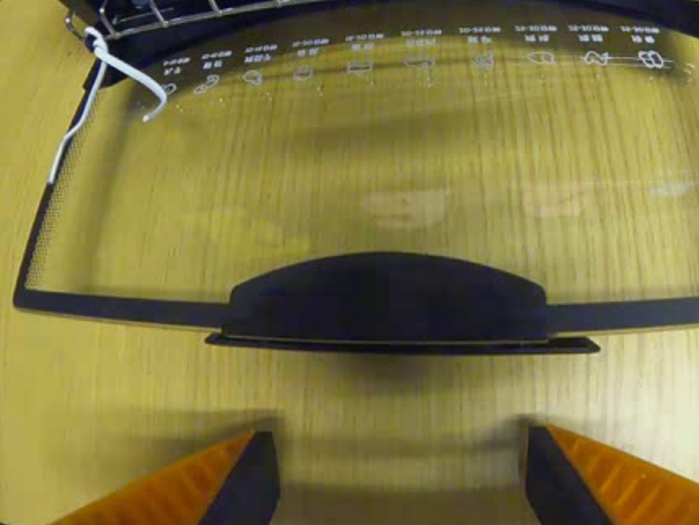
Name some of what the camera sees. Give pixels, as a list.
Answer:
- dark handle (390,304)

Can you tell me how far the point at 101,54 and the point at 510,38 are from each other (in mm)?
179

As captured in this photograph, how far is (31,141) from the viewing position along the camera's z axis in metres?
0.257

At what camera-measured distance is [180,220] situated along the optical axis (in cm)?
22.0

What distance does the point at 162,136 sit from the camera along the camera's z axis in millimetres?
233

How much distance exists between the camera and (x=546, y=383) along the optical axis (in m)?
0.171

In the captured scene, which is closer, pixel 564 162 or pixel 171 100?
pixel 564 162

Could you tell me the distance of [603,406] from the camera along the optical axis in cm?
16.3

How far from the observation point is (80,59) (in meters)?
0.262

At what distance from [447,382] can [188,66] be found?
0.203m

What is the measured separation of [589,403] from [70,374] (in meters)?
0.216

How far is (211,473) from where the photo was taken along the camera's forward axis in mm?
131

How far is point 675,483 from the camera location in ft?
0.332

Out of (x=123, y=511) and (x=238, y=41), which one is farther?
(x=238, y=41)

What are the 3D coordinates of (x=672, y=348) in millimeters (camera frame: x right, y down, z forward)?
(111, 37, 160)

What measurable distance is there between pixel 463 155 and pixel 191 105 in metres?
0.129

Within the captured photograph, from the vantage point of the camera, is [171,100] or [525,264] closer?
[525,264]

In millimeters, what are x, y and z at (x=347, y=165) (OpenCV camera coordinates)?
(-1, -44, 208)
